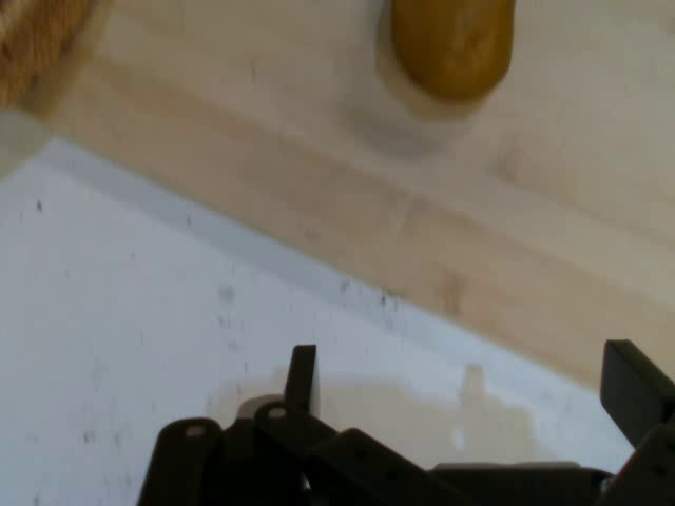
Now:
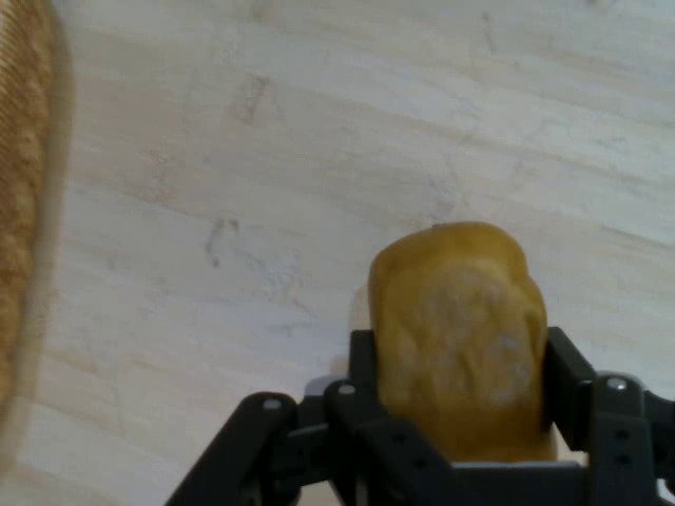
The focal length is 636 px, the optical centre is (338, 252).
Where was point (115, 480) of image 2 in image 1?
[184, 77]
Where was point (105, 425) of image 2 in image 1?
[179, 37]
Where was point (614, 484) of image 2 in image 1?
on the gripper
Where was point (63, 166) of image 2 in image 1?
out of view
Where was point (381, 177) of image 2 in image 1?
out of view
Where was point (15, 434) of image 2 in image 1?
[107, 40]
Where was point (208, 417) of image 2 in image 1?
[259, 36]
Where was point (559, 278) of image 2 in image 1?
out of view
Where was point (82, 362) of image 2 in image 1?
out of view
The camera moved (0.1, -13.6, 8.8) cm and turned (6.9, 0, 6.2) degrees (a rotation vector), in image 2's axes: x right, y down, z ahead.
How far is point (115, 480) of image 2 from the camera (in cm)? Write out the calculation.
Same point in image 1: (184, 77)
Lens distortion: small
Corrected for the turn = (184, 77) rotated by (-6.9, 0, -6.2) degrees = (174, 174)
Disparity in y = 174 − 480 = -306 px
Pixels from centre = 174 − 252 = -78 px
Depth = (focal length × move down − pixels from centre × move ahead) / disparity = (636 × (-13.6) − (-78) × 8.8) / (-306) = (-8649.6 − (-686.4)) / (-306) = -7963.2 / (-306) = 26.0 cm
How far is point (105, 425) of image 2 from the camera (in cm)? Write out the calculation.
Same point in image 1: (179, 37)
Lens distortion: small
Corrected for the turn = (179, 37) rotated by (-6.9, 0, -6.2) degrees = (166, 137)
Disparity in y = 137 − 425 = -288 px
Pixels from centre = 137 − 252 = -115 px
Depth = (focal length × move down − pixels from centre × move ahead) / disparity = (636 × (-13.6) − (-115) × 8.8) / (-288) = (-8649.6 − (-1012)) / (-288) = -7637.6 / (-288) = 26.5 cm
